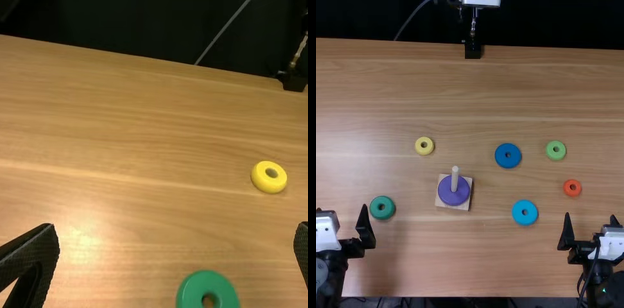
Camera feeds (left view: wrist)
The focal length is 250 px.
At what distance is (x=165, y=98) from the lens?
0.47 meters

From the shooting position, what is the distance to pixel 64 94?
17.52 inches

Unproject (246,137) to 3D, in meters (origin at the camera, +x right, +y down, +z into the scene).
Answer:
(0.155, -0.027, 0.409)

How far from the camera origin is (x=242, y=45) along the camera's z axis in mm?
603

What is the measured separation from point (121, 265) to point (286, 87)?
0.51 metres

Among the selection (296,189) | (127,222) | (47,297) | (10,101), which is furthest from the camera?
(10,101)

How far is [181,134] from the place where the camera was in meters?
0.40

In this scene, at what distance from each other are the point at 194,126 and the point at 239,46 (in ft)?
1.07

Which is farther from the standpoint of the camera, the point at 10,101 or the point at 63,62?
the point at 63,62

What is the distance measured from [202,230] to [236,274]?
0.187 ft

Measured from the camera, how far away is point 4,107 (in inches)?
15.99

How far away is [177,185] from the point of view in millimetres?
326

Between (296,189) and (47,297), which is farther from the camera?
(296,189)

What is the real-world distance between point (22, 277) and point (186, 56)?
0.64 m

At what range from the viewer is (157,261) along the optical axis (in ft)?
0.84

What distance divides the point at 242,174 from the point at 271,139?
10.8cm

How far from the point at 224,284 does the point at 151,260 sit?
0.246 ft

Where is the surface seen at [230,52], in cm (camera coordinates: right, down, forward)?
(19.3, -25.7, 61.6)

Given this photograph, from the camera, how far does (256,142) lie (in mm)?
402

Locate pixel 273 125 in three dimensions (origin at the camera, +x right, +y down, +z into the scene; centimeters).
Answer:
(21.7, -5.2, 44.0)

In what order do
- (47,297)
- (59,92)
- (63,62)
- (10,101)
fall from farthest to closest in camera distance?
(63,62)
(59,92)
(10,101)
(47,297)

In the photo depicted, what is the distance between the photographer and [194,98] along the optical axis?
47.7 cm
